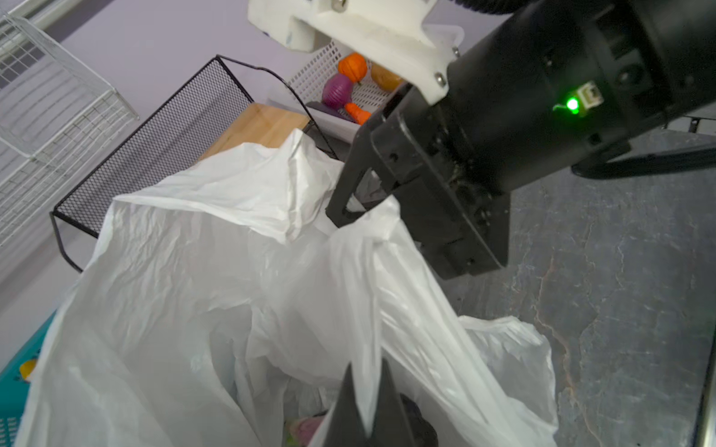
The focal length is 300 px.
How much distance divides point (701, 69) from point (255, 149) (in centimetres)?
17.5

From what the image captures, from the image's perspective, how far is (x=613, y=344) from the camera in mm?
313

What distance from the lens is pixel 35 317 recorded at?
51.0 cm

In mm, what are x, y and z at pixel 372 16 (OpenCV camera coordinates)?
(6, -75, 114)

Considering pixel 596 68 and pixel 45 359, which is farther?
pixel 45 359

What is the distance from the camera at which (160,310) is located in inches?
7.71

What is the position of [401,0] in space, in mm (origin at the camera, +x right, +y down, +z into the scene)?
(16, -77, 109)

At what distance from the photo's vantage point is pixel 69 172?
37.0 centimetres

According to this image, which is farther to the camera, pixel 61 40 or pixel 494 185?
pixel 61 40

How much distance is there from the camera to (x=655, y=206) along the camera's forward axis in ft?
1.18

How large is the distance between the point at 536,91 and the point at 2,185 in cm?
46.7

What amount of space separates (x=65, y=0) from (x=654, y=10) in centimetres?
60.4

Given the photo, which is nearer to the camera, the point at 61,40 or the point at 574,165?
the point at 574,165

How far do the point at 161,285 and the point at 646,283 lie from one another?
0.45 metres

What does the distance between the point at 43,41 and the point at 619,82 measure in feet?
1.90

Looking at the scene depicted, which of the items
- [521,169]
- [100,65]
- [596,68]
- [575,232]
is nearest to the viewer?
[596,68]

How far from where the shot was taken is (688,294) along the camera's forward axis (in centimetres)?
30.9

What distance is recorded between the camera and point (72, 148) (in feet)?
1.16

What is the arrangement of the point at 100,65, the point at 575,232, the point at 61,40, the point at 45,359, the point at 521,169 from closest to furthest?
the point at 521,169 < the point at 45,359 < the point at 575,232 < the point at 61,40 < the point at 100,65

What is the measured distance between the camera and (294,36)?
120mm

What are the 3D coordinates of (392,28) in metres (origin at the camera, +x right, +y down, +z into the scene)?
(0.014, -0.071, 0.114)

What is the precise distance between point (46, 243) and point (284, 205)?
57.6cm

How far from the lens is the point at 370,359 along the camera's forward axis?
0.08 m
